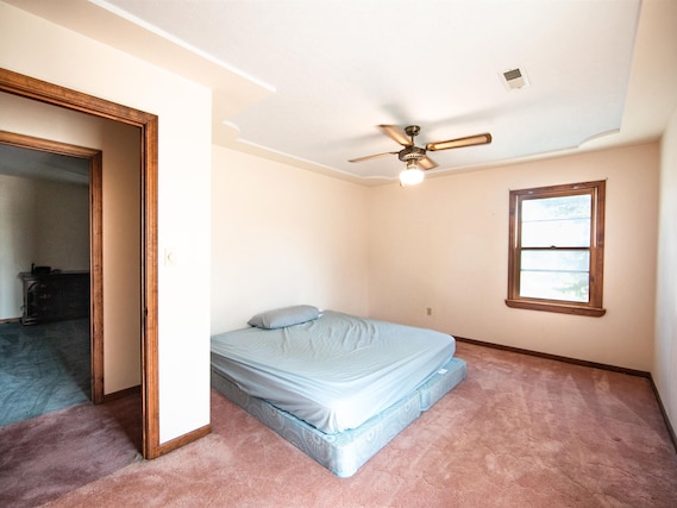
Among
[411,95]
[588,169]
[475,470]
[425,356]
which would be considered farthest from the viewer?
[588,169]

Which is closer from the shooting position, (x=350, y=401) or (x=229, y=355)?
(x=350, y=401)

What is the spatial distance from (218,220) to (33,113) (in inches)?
67.5

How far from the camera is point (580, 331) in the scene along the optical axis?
147 inches

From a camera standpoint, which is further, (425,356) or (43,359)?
(43,359)

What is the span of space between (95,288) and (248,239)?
1.66 meters

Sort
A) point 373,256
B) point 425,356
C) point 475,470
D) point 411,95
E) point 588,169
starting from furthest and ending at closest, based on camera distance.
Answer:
point 373,256 → point 588,169 → point 425,356 → point 411,95 → point 475,470

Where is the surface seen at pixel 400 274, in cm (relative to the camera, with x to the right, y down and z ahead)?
(106, 35, 534)

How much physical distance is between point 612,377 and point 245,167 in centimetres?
479

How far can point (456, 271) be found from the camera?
184 inches

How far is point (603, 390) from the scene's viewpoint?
303cm

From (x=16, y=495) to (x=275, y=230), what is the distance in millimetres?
3177

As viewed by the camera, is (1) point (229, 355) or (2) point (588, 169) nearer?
(1) point (229, 355)

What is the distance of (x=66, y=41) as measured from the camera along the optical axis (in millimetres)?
1685

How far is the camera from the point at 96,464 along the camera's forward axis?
198 centimetres

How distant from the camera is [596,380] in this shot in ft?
10.8

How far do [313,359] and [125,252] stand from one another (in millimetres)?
1961

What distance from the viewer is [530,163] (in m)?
4.06

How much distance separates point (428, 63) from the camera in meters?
1.98

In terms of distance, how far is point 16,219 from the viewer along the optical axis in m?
5.70

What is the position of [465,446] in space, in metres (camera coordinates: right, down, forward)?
(0.89, 1.34, 2.18)

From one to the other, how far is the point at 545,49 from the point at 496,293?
10.5ft

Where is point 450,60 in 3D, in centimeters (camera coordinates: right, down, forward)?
(69, -120, 194)
